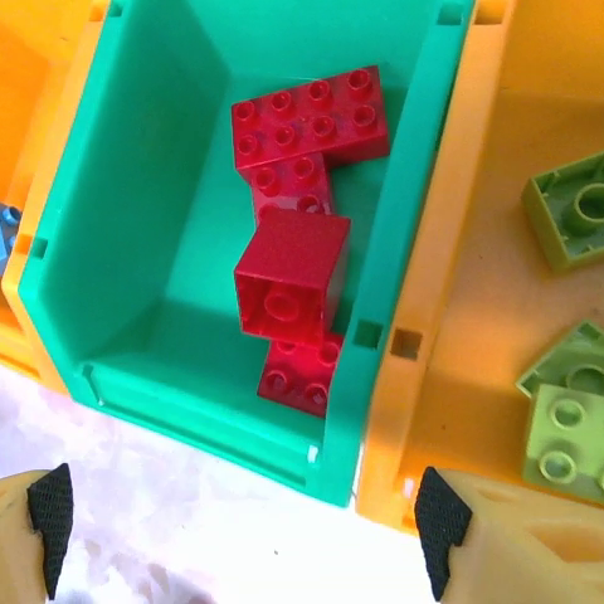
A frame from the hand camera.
> In a top-to-bottom list of what's in the photo, would the red lego located at column 332, row 116 be placed after the small square red plastic brick located at column 291, row 269?
no
> Reading the picture as a north-up map, is the red lego located at column 332, row 116 further south than the small square red plastic brick located at column 291, row 269?
no
